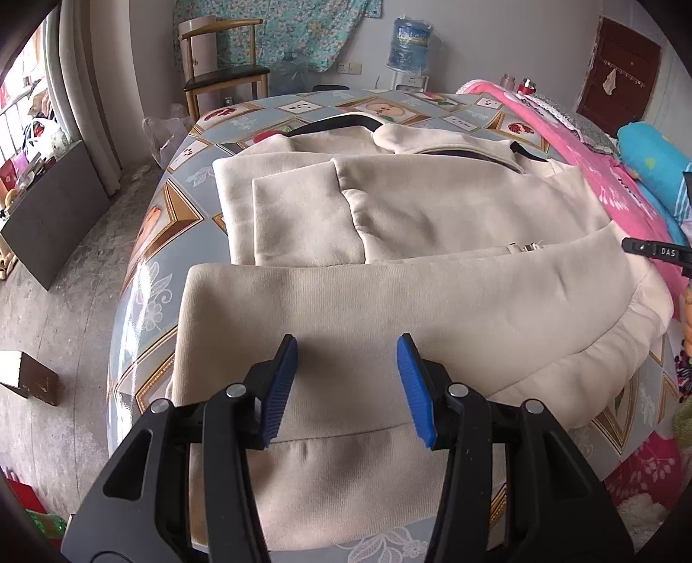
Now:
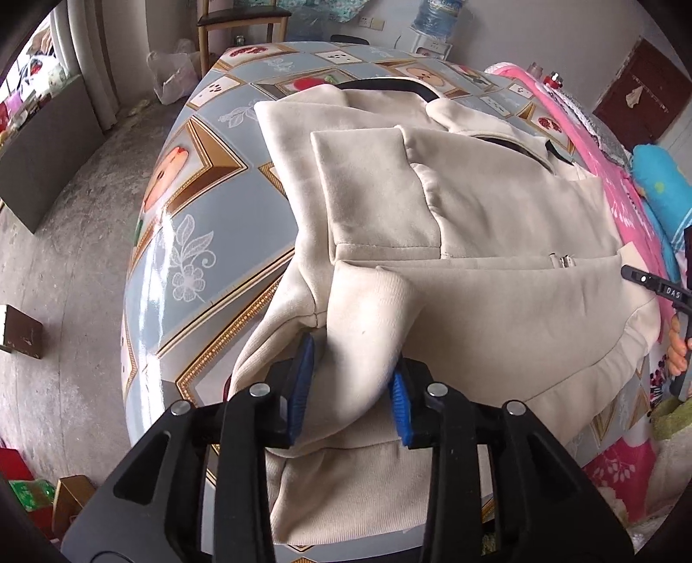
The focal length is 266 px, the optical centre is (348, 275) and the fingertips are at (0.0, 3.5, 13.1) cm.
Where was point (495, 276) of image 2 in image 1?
[424, 269]
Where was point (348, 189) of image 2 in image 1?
[275, 223]
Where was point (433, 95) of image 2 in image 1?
[377, 123]
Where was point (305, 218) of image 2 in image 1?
[236, 254]
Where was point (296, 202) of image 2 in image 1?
[232, 241]
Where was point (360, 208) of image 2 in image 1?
[285, 238]
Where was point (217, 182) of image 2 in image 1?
[179, 233]
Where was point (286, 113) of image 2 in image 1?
[236, 167]
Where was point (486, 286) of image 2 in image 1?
[412, 281]
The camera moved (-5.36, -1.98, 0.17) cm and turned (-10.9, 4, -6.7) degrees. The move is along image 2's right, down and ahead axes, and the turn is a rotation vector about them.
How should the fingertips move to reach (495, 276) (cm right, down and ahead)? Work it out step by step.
Same point in image 1: (424, 269)
Lens distortion: too large to triangulate
Depth ≈ 14.1 cm
Right of the camera ≈ 8.8 cm
Down from the camera ≈ 0.0 cm
Offset = (right, down, depth) - fingertips = (8.8, 0.0, 14.1) - (0.0, 3.5, 13.1) = (8.8, -3.5, 1.0) cm
Between the fingers? no
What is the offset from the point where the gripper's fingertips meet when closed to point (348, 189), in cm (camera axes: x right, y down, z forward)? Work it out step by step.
Same point in image 1: (275, 223)
Lens distortion: small
With the camera's turn undone = (275, 223) rotated by (10.9, -4, 6.7) degrees = (260, 156)
Parallax in x = 260 - 348 = -88 px
Pixels from centre = 260 - 348 = -88 px
Depth = (focal length × move right - pixels from centre × move ahead) / parallax = (266 × (-5.36) - (-88) × 0.17) / (-88) = (-1425.76 - (-14.96)) / (-88) = -1410.8 / (-88) = 16.0 cm
Right of the camera ≈ 0.0 cm
Down from the camera ≈ -5.4 cm
Offset = (right, down, depth) - fingertips = (0.0, -5.4, 16.0) - (0.0, 3.5, 13.1) = (0.0, -8.9, 2.9) cm
Between the fingers? no
